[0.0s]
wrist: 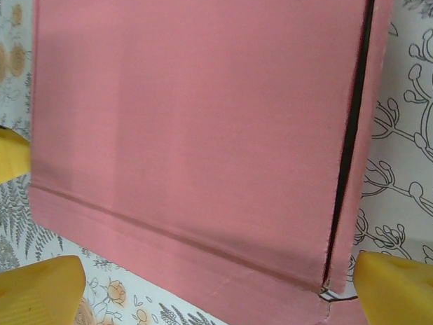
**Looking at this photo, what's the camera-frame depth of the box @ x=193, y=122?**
About 4.4 inches

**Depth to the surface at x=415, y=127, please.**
About 3.8 inches

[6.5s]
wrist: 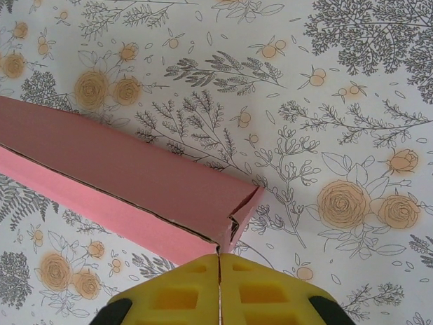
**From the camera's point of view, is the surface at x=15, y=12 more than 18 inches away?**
No

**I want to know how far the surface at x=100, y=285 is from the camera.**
About 10.7 inches

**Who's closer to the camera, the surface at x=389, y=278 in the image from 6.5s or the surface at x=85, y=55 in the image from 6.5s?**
The surface at x=389, y=278 in the image from 6.5s

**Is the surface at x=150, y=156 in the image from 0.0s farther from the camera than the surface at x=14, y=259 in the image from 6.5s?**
No

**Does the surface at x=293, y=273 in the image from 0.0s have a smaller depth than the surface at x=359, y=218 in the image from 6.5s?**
Yes

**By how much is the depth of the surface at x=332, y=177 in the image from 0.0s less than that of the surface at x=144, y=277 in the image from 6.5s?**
6.9 inches

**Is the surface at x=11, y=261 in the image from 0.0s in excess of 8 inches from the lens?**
Yes

